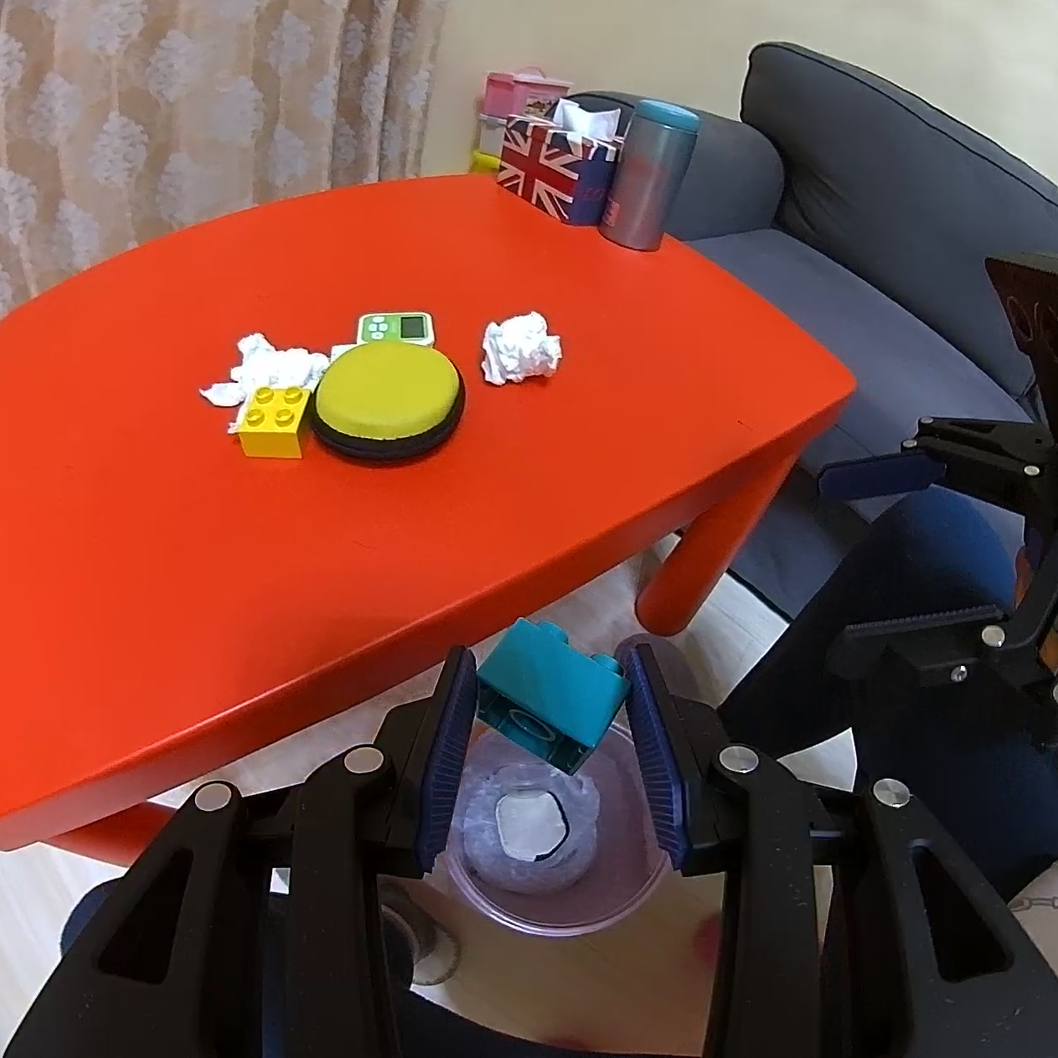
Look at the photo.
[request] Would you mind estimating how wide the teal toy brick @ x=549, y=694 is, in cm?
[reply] 3.1 centimeters or so.
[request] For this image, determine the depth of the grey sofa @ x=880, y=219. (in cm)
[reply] Approximately 68.3 centimeters.
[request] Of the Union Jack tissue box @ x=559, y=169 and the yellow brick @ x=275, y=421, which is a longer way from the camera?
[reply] The Union Jack tissue box lies farther out.
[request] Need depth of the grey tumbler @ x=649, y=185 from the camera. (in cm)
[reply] I'd estimate 40.5 centimeters.
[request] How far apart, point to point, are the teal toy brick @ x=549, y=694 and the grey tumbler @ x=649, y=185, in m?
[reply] They're about 0.485 meters apart.
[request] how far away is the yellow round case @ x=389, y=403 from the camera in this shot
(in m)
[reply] The yellow round case @ x=389, y=403 sits about 0.224 meters away.
